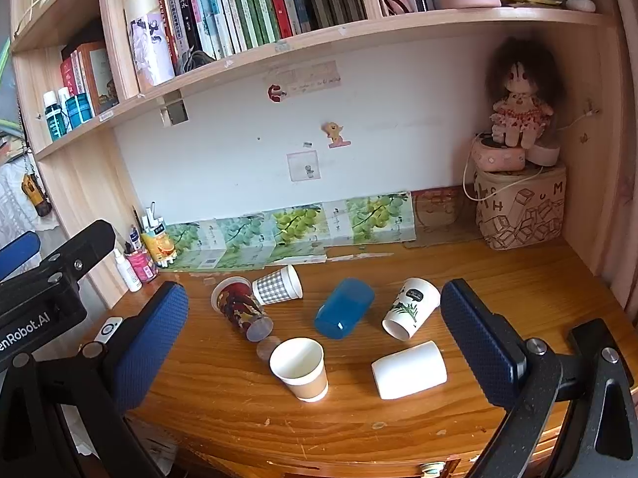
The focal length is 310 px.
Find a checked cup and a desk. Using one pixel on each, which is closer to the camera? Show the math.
Checked cup: pixel (278, 285), depth ≈ 56.4 cm
Desk: pixel (533, 290), depth ≈ 42.7 cm
Compare the depths: 42.7 < 56.4
Answer: desk
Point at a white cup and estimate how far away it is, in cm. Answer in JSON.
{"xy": [410, 369], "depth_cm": 32.8}
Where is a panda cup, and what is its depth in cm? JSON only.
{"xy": [411, 307], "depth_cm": 42.5}
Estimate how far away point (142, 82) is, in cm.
40.5
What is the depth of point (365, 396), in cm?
35.5
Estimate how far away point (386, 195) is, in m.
0.707
